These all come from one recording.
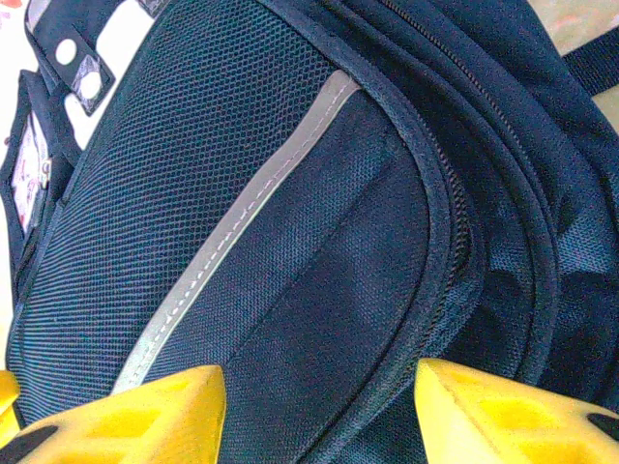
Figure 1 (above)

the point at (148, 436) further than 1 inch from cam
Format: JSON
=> {"estimate": true}
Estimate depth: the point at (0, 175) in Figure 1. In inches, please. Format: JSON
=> {"estimate_in": 12.0}
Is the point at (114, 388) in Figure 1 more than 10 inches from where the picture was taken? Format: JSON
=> {"estimate": false}
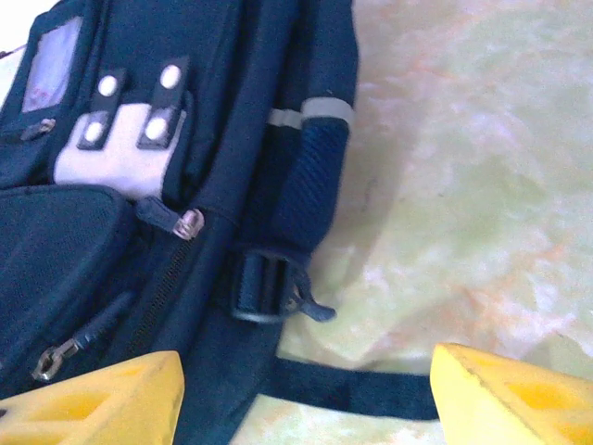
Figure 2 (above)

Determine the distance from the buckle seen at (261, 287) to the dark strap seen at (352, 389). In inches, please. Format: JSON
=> {"estimate_in": 3.8}
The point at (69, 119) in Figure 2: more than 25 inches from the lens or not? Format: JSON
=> {"estimate": false}
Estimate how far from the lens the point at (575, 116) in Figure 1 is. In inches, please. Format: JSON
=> {"estimate_in": 6.0}
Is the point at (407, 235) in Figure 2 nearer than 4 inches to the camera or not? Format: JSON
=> {"estimate": false}
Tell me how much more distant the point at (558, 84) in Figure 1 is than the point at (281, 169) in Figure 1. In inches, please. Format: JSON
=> {"estimate_in": 1.6}
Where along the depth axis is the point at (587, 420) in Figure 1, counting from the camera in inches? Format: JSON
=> {"estimate_in": 2.4}
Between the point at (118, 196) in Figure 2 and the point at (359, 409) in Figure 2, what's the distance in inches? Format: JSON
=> {"estimate_in": 7.2}
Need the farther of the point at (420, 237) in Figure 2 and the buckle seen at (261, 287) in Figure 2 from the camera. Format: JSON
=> {"estimate": "point at (420, 237) in Figure 2"}
